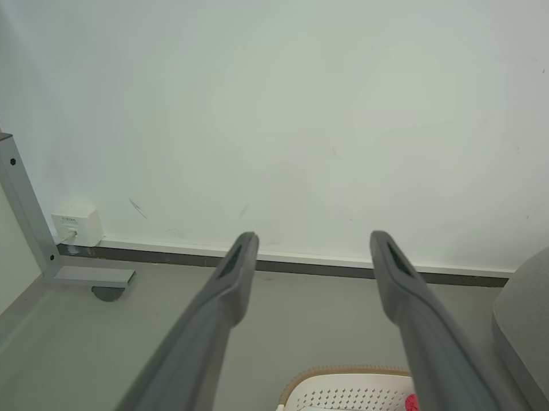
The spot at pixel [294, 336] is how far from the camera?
approx. 63.4 cm
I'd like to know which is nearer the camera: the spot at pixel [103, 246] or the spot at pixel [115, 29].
the spot at pixel [115, 29]
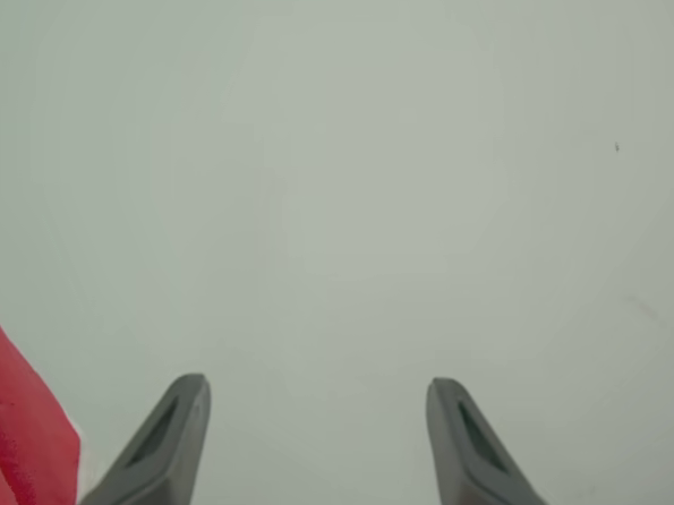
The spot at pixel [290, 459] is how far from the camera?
approx. 70.9 cm
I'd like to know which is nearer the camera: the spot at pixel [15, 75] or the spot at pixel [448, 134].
the spot at pixel [448, 134]
